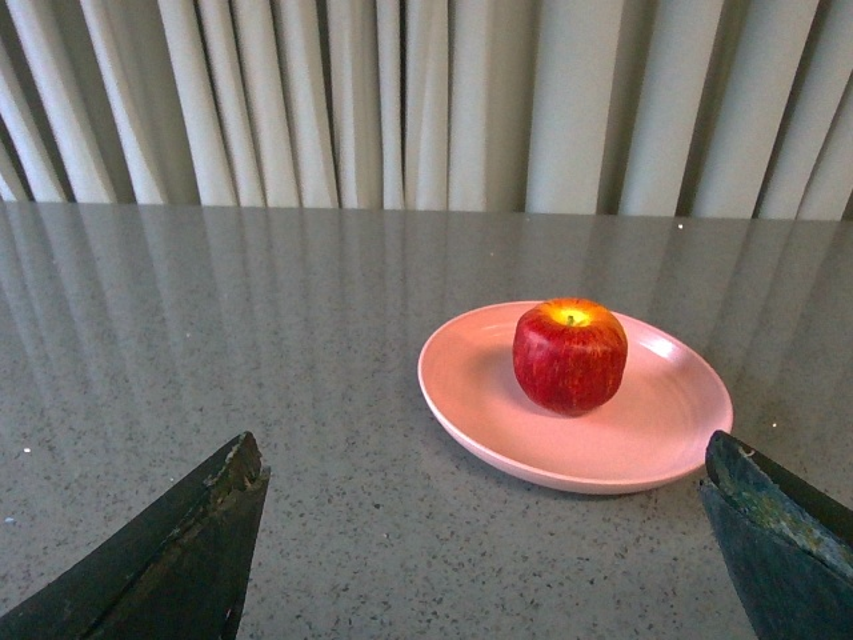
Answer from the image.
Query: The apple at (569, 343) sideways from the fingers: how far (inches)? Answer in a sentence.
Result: Measured sideways from the fingers, the position of the apple at (569, 343) is 3.0 in to the right.
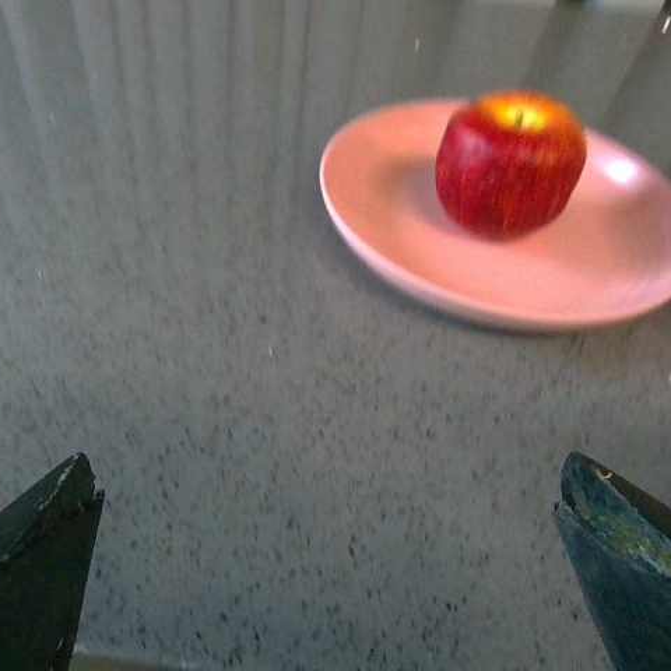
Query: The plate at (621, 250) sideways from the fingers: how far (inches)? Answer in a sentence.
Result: Measured sideways from the fingers, the position of the plate at (621, 250) is 7.3 in to the right.
